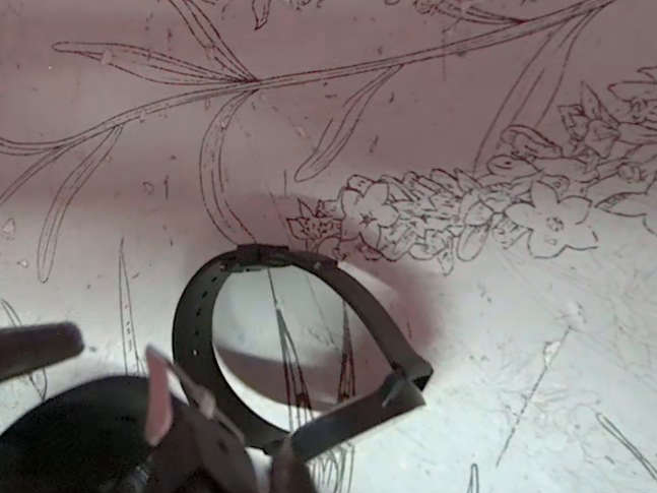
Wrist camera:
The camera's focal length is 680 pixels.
Pixel (350,317) sits 0.22 m from the camera.
Of pixel (386,236) and pixel (2,260), the one in front from the camera's view is pixel (386,236).
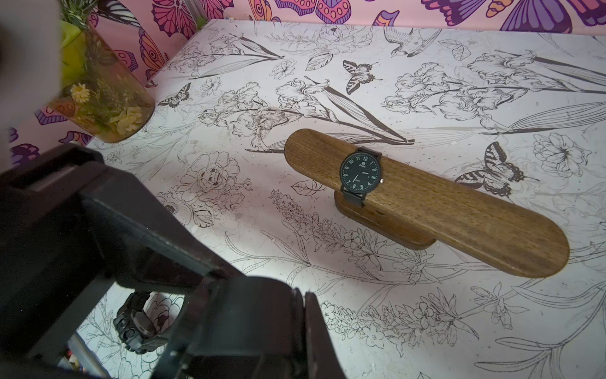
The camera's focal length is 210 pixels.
Pixel (316,35) sits 0.50 m from the camera.
Of pixel (354,132) and pixel (314,41), the one in front from the camera's view is pixel (354,132).
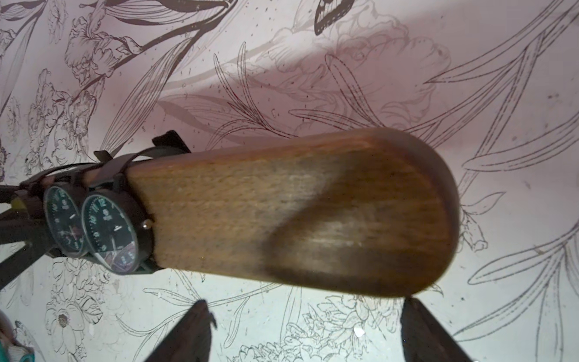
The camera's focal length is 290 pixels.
Pixel (171,245) sits 0.14 m from the camera.
Of pixel (264,304) and pixel (209,320), the one in front from the camera's view is pixel (209,320).
